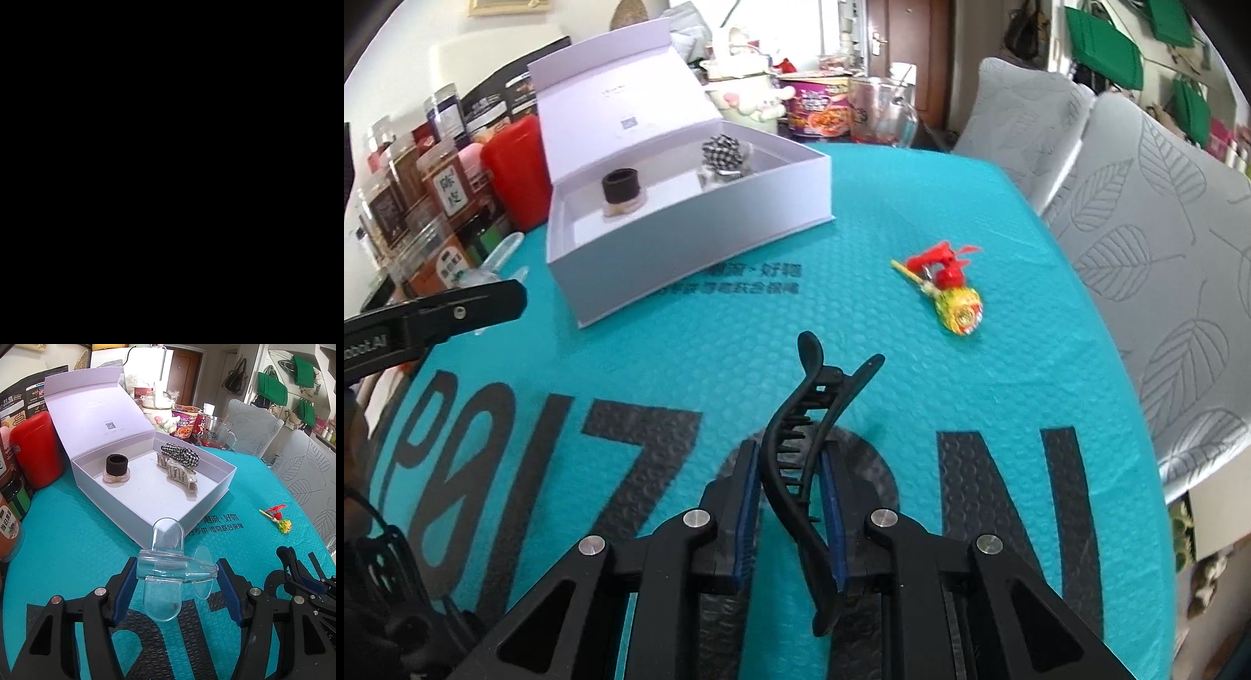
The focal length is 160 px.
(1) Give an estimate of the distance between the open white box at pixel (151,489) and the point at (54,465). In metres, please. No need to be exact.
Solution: 0.22 m
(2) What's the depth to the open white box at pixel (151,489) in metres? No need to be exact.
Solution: 0.28 m
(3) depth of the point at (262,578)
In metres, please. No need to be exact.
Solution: 0.18 m
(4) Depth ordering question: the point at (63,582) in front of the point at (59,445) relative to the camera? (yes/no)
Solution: yes
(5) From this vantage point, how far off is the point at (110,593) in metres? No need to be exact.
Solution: 0.07 m
